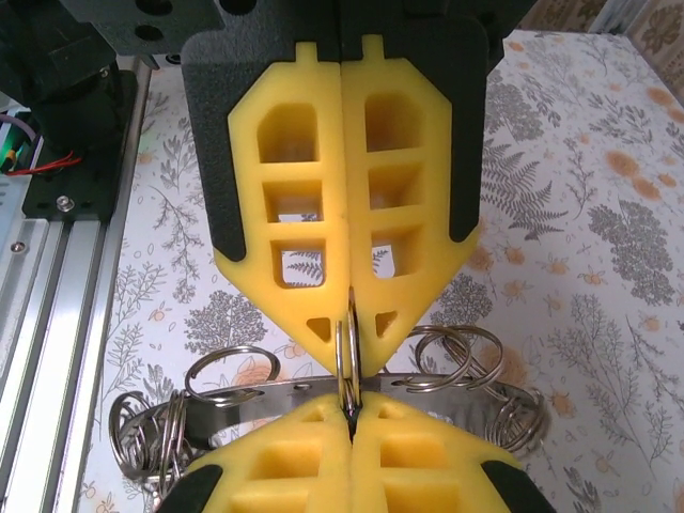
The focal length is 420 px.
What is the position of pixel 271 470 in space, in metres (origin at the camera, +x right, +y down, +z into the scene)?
(-0.013, 0.037, 0.072)

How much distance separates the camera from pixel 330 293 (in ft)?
0.277

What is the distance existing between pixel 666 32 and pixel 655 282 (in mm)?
480

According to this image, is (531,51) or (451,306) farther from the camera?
(531,51)

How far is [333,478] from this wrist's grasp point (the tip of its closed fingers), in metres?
0.034

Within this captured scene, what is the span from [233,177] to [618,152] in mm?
572

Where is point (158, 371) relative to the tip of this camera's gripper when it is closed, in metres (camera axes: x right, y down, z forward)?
(-0.139, 0.050, 0.214)

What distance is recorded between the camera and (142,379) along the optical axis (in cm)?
30.2

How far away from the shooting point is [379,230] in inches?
3.25

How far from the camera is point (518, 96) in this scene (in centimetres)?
54.1

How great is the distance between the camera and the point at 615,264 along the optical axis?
415mm

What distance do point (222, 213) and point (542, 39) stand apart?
2.341ft

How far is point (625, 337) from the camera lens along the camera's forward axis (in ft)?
1.223

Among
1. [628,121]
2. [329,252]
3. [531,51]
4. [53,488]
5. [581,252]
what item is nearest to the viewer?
[329,252]

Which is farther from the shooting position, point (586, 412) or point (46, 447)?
point (586, 412)

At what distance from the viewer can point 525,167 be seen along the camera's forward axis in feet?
1.548

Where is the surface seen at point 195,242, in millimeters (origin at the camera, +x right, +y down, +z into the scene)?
(-133, -12, 368)

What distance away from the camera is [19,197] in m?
0.368

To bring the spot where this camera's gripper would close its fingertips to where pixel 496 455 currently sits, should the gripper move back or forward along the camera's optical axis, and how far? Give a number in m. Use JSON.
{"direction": "back", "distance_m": 0.029}

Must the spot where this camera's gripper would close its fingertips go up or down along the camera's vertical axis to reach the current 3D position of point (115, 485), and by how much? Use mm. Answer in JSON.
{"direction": "down", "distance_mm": 113}

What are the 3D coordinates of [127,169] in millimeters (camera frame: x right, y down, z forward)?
(-211, -84, 401)

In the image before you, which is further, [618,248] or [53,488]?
[618,248]

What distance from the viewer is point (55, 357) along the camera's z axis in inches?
11.96

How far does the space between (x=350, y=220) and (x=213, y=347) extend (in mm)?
273

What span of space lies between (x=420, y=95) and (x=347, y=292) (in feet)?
0.131

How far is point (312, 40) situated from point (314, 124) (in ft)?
0.046

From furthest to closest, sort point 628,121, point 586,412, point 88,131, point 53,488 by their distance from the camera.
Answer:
point 628,121
point 88,131
point 586,412
point 53,488
